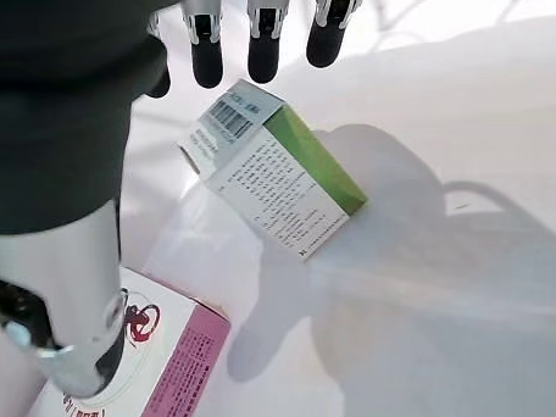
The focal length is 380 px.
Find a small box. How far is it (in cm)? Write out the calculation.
Pixel: (250, 148)
Edges: (234, 207), (310, 131)
Span in the image = sqrt((310 - 234)^2 + (207 - 131)^2) = 107 px
Real span: about 3.9 cm
Depth = focal length * real span / span in the image = 380 * 3.9 / 107 = 13.9 cm
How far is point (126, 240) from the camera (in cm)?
22.3
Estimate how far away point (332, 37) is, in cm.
12.9
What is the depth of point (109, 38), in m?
0.054
